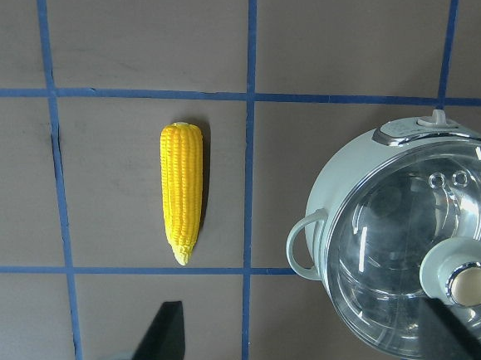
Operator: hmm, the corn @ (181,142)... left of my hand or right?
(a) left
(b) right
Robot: a
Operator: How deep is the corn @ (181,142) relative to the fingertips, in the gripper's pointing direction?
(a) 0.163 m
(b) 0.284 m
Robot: b
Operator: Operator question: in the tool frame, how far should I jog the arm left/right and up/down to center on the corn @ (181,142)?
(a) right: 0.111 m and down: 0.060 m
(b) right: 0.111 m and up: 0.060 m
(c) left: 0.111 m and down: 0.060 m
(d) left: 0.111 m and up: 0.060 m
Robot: d
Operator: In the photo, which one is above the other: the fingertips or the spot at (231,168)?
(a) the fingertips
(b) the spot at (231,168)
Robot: b
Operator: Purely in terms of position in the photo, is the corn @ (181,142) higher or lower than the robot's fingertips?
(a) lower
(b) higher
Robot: b
